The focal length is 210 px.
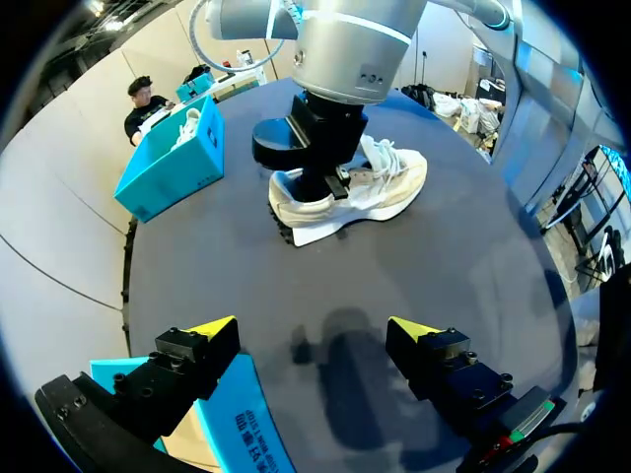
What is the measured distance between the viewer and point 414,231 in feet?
1.055

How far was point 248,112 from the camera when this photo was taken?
63.7cm

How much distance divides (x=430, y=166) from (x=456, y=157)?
3.84 inches

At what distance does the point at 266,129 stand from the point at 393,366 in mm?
336

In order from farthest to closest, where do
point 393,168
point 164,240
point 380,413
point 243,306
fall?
1. point 164,240
2. point 243,306
3. point 393,168
4. point 380,413

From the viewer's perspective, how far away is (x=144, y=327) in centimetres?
31.7

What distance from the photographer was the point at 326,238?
1.126 feet

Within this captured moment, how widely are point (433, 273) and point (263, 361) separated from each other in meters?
0.289

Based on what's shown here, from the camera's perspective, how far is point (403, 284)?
28.6cm

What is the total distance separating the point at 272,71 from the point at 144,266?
2.220 meters

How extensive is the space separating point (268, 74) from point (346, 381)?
2.472m

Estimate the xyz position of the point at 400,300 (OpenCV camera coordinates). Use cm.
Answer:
(12.7, 8.5, 27.7)

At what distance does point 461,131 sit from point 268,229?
232.4 centimetres

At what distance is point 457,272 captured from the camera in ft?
0.902

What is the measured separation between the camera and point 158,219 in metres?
0.459

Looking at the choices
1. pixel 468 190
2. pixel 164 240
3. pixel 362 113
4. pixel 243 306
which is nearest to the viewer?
pixel 362 113

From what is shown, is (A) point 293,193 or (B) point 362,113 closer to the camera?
(B) point 362,113

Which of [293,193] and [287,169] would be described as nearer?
[287,169]

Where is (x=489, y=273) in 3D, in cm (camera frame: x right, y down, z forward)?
(30.1, 5.5, 25.9)

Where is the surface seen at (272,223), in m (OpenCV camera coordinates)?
(-0.075, -0.034, 0.377)

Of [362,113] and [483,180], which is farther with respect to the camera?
[483,180]

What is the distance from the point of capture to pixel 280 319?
29.4 centimetres

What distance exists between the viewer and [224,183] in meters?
0.460
